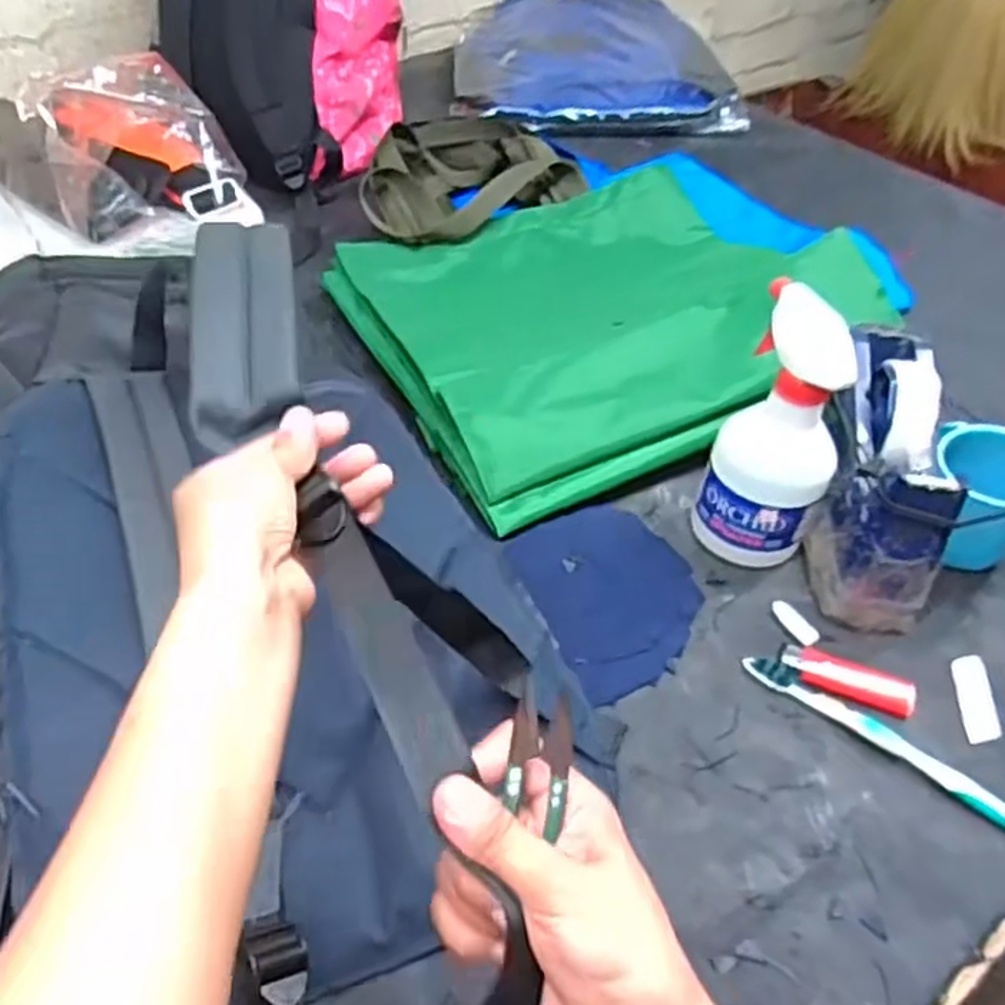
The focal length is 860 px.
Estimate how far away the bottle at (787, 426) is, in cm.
58.0
